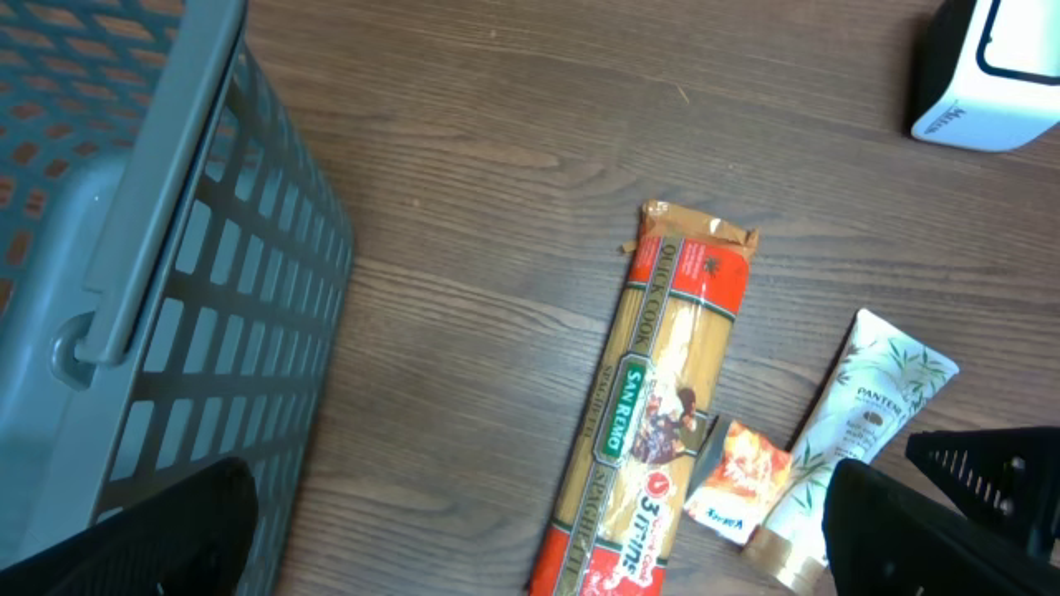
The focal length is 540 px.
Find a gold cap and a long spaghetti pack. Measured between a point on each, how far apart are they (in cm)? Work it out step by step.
Gold cap: pixel (797, 570), depth ≈ 34.5 cm
Long spaghetti pack: pixel (641, 432), depth ≈ 37.1 cm
Offset across the image ≈ 12.8 cm
Depth offset = 37.1 − 34.5 = 2.6 cm
Straight-line distance = √(offset across the image² + depth offset²) = √(12.8² + 2.6²) = 13.1 cm
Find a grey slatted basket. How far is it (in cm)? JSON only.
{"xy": [178, 234], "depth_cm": 16.2}
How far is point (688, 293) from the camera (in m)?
0.39
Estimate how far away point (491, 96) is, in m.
0.45
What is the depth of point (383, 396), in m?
0.41
